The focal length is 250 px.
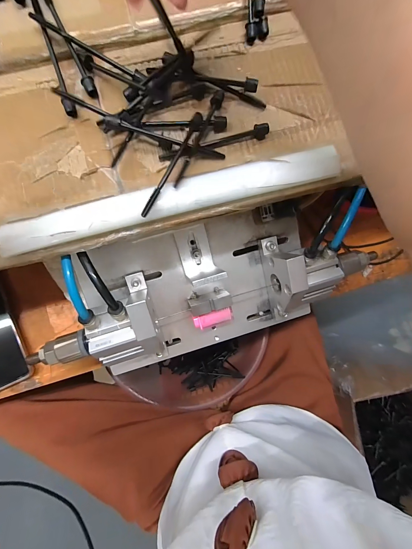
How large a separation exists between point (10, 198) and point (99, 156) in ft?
0.271

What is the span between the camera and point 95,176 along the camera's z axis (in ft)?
0.722

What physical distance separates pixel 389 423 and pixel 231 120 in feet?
2.968

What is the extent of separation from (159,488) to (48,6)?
58.7 centimetres

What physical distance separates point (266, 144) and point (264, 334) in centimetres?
39.9

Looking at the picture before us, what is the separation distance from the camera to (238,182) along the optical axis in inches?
8.51

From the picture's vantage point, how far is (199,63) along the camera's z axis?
0.779 ft

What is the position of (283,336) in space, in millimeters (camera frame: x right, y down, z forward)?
(158, 130, 514)

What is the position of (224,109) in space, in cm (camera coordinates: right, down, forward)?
(1.6, -15.1, 23.6)

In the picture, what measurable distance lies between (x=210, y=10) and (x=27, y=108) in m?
0.187

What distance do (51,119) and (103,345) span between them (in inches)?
8.22

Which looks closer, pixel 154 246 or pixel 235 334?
pixel 154 246

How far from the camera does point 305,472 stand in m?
0.328

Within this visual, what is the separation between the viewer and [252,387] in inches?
19.40

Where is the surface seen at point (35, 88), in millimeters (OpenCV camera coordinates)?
(-153, -165, 228)

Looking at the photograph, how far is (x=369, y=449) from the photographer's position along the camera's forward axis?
0.694 meters

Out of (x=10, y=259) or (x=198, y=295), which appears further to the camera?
(x=198, y=295)

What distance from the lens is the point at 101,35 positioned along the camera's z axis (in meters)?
0.226

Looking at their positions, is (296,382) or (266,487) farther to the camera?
(296,382)

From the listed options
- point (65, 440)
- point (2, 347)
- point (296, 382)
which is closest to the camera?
point (2, 347)

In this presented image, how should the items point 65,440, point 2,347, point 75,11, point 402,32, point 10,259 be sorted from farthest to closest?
point 65,440, point 2,347, point 75,11, point 10,259, point 402,32

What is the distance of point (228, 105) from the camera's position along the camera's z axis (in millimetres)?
236

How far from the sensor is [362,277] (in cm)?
37.9
